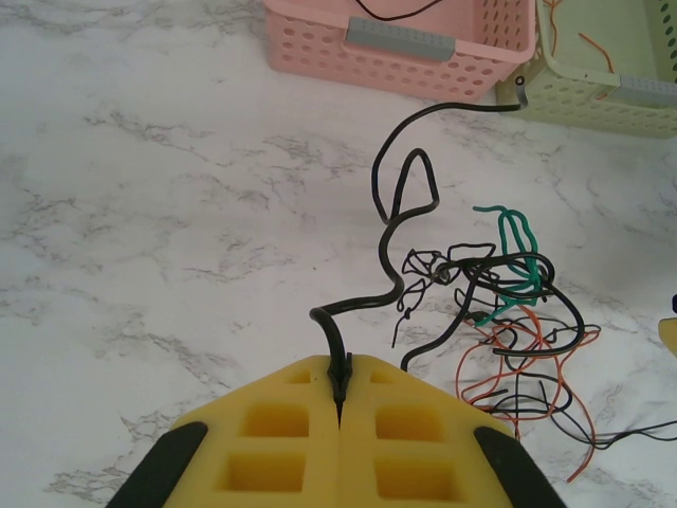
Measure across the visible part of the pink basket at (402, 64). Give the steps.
True size ≈ 20.8 cm
Edge pixels: (268, 51), (533, 51)
Apparent size = 533 − 268 = 265 px
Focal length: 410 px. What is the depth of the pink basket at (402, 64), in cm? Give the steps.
Depth = focal length × true size ÷ apparent size = 410 × 20.8 ÷ 265 = 32.2 cm
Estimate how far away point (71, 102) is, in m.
0.323
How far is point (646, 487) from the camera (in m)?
0.329
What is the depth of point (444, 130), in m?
0.378
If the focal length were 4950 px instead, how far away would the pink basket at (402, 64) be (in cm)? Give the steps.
Depth = focal length × true size ÷ apparent size = 4950 × 20.8 ÷ 265 = 388.5 cm
